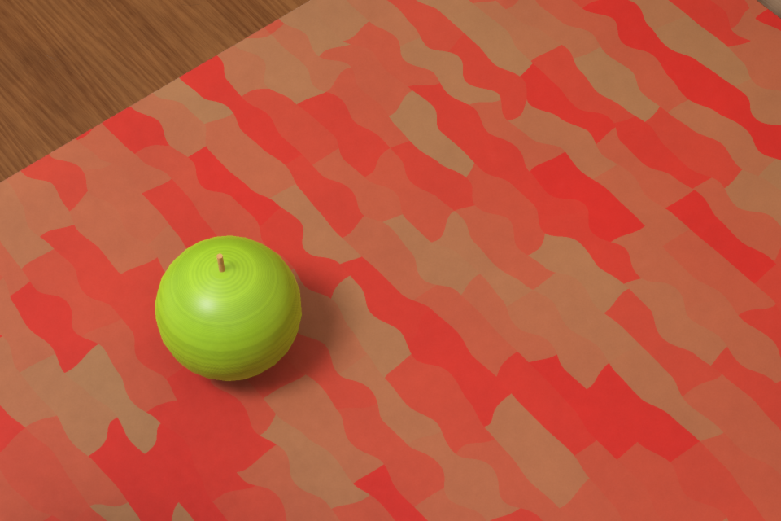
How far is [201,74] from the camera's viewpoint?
0.844 meters

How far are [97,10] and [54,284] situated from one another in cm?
130.8

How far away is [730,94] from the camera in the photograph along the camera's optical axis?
2.723 feet

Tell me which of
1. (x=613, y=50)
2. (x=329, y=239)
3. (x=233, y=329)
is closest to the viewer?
(x=233, y=329)

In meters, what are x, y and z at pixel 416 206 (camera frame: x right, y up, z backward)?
(0.012, 0.026, -0.794)

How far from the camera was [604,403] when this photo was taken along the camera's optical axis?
73.0 cm

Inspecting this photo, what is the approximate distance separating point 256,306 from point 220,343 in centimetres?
2.2

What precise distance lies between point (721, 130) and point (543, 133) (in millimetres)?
87

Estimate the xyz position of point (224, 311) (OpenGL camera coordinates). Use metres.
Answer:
(-0.069, -0.021, -0.697)

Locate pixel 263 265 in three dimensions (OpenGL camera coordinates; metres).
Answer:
(-0.054, -0.002, -0.709)

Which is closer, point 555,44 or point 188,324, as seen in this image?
point 188,324

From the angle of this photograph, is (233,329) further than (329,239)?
No

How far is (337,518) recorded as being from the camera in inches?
27.57

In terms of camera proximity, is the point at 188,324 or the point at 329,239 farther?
the point at 329,239

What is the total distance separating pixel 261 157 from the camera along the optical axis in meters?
0.813

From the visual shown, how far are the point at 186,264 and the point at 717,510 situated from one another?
24.6 cm

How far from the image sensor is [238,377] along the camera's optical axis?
0.717m

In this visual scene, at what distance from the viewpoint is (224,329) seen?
697 millimetres

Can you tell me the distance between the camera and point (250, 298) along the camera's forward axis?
0.699 metres

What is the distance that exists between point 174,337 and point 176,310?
12mm

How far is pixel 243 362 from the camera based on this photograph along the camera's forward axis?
0.706 m

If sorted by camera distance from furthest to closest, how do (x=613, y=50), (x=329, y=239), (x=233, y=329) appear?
(x=613, y=50) > (x=329, y=239) > (x=233, y=329)

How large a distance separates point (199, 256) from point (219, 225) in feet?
0.267
